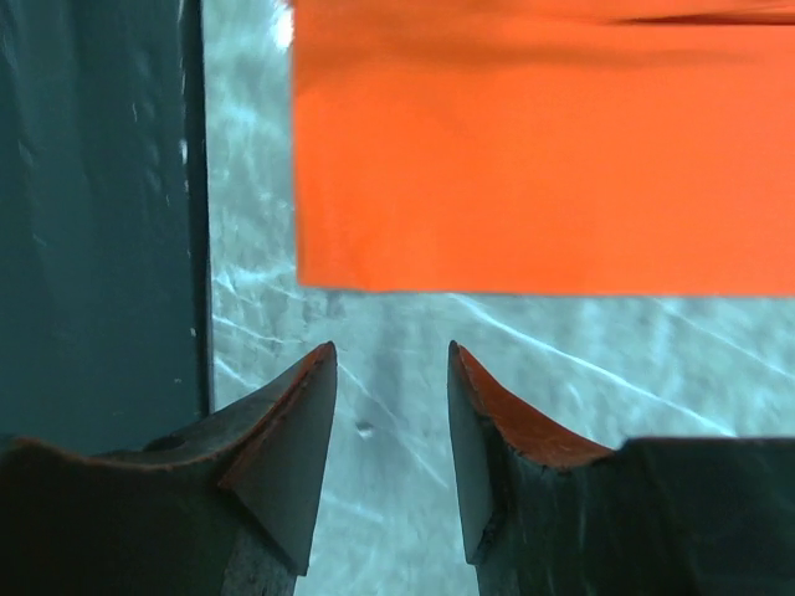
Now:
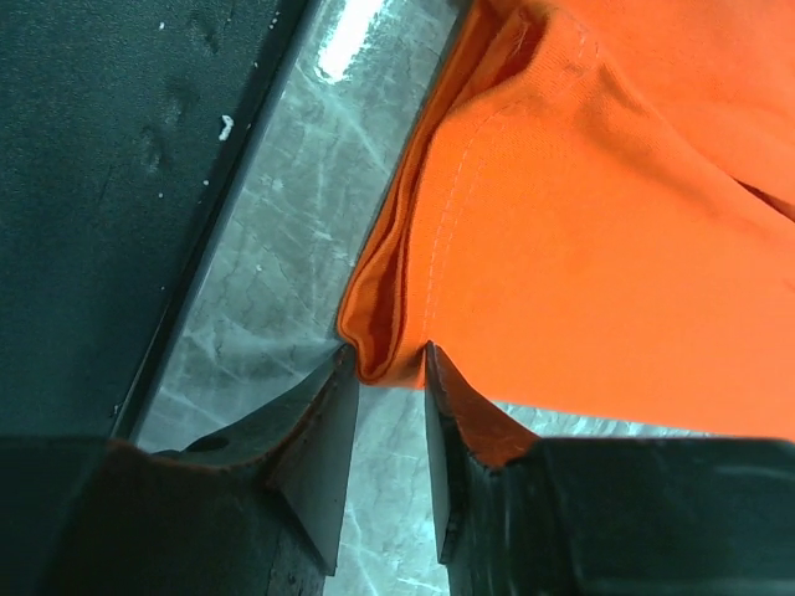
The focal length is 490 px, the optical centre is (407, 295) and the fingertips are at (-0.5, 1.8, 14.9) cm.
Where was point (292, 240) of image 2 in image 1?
[249, 204]
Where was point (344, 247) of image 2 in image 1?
[283, 200]
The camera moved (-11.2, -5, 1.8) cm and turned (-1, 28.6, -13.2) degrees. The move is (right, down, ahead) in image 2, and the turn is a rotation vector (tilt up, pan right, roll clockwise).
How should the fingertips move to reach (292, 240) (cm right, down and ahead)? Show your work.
Match in image 1: (249, 204)
Lens distortion: small
Without the rotation = (249, 204) rotated by (1, -28.6, 13.2) degrees = (-65, 79)
Parallax in x = -65 − 292 = -357 px
Pixels from centre = -65 − 407 = -472 px
Depth = (focal length × move right − pixels from centre × move ahead) / parallax = (490 × (-11.2) − (-472) × 1.8) / (-357) = (-5488 − (-849.6)) / (-357) = -4638.4 / (-357) = 13.0 cm
Right of the camera = (x − centre x) × depth / focal length = (292 − 407) × 13.0 / 490 = -3.1 cm
Down from the camera = (y − centre y) × depth / focal length = (240 − 295) × 13.0 / 490 = -1.5 cm
From the fingertips = (right, down, depth) − fingertips = (-3.1, -1.5, 13.0) − (-0.5, 1.8, 14.9) = (-2.6, -3.3, -1.9) cm
If I closed now, would that point be between the fingertips? no
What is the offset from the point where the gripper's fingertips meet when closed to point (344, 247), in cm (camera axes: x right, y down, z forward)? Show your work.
Match in image 1: (283, 200)
Lens distortion: small
Without the rotation = (283, 200) rotated by (1, -28.6, 13.2) degrees = (-6, 93)
Parallax in x = -6 − 344 = -350 px
Pixels from centre = -6 − 407 = -413 px
Depth = (focal length × move right − pixels from centre × move ahead) / parallax = (490 × (-11.2) − (-413) × 1.8) / (-350) = (-5488 − (-743.4)) / (-350) = -4744.6 / (-350) = 13.6 cm
Right of the camera = (x − centre x) × depth / focal length = (344 − 407) × 13.6 / 490 = -1.7 cm
Down from the camera = (y − centre y) × depth / focal length = (247 − 295) × 13.6 / 490 = -1.3 cm
From the fingertips = (right, down, depth) − fingertips = (-1.7, -1.3, 13.6) − (-0.5, 1.8, 14.9) = (-1.2, -3.1, -1.3) cm
If I closed now, would that point be between the fingertips? no
